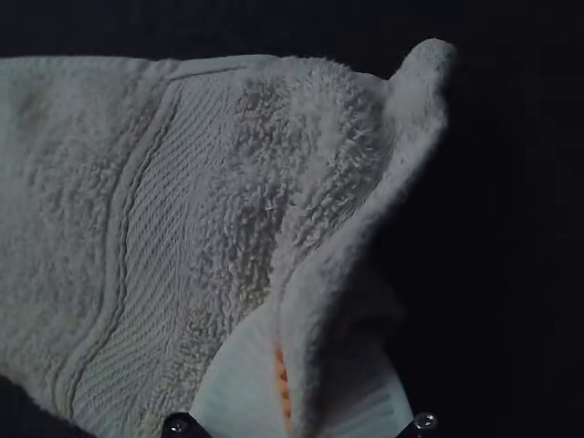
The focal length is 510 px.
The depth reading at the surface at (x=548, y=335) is 103 mm.
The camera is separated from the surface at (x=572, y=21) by 115 mm.
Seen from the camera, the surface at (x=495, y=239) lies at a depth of 112 mm.
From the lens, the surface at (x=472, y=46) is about 122 mm away.
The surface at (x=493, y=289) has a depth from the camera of 110 mm.
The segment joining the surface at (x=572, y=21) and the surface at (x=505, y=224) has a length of 69 mm.
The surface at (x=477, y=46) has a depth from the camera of 122 mm.
